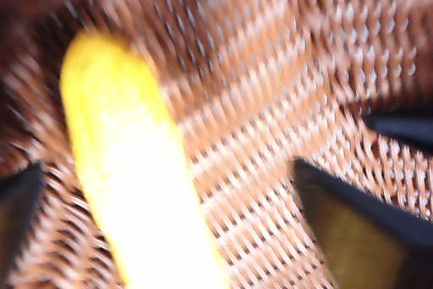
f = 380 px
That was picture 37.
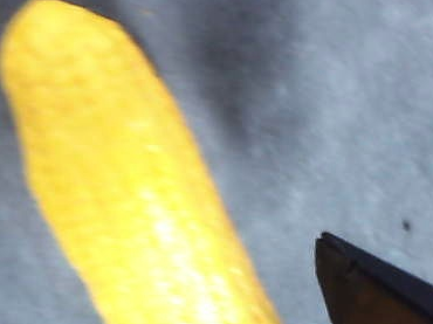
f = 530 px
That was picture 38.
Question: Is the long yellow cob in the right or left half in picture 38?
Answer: Left.

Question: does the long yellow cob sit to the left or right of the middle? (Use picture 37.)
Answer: Left.

